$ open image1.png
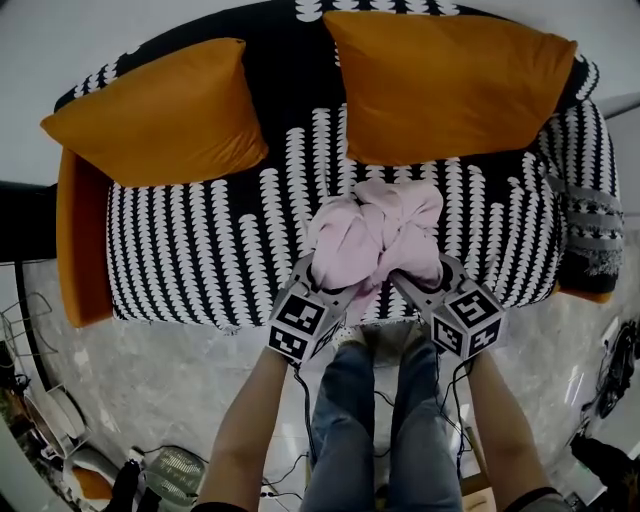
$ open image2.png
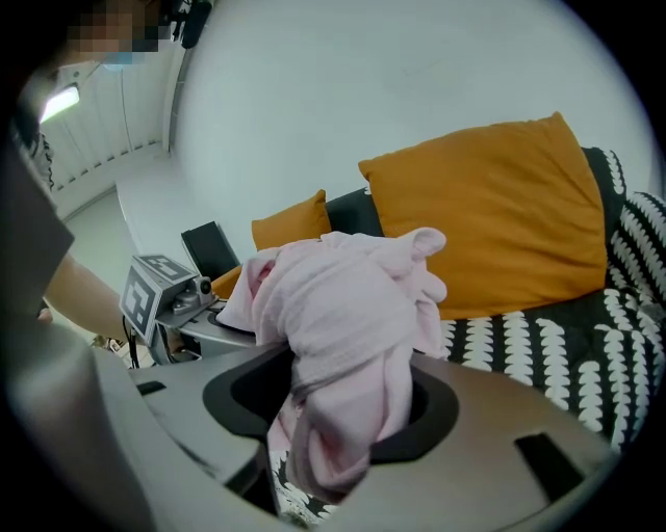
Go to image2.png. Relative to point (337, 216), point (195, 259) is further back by 77.0cm.
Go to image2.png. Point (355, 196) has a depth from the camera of 47.4cm.
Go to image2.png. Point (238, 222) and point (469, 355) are 146.5cm apart.
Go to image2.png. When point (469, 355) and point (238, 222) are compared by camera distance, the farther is point (238, 222).
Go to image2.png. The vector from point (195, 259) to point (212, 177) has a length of 82.4cm.
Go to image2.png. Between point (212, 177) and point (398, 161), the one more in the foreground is point (398, 161).
